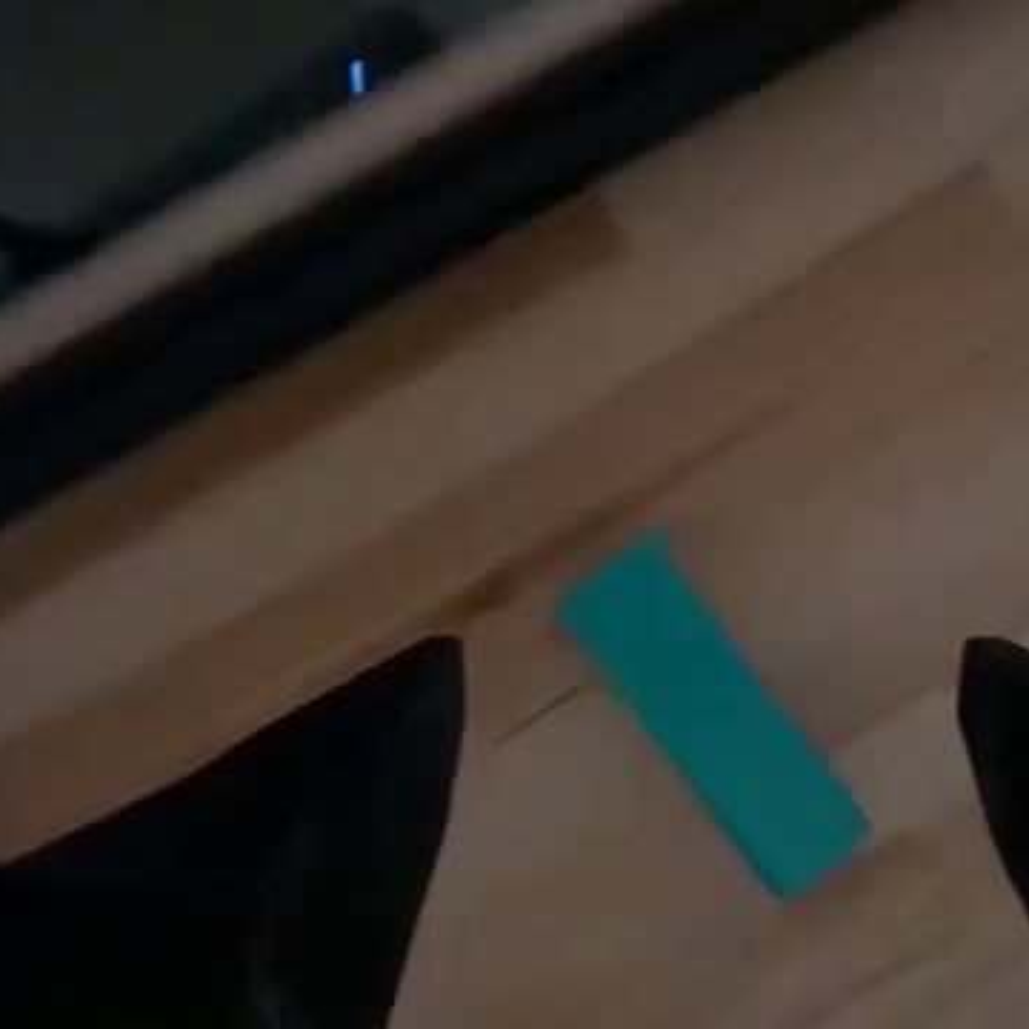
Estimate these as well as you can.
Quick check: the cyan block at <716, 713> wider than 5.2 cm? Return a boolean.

false

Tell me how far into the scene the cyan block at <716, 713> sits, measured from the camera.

18.4 cm

